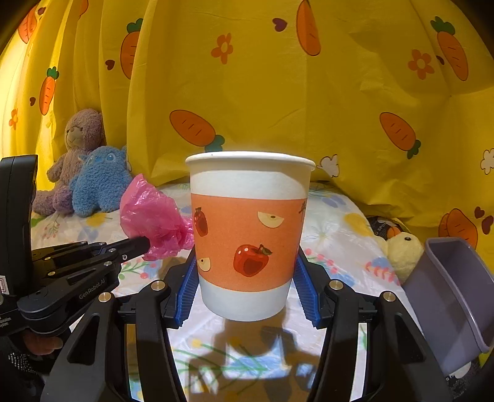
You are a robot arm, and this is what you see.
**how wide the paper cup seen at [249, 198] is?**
About 5.1 cm

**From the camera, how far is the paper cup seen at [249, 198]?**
About 7.3 cm

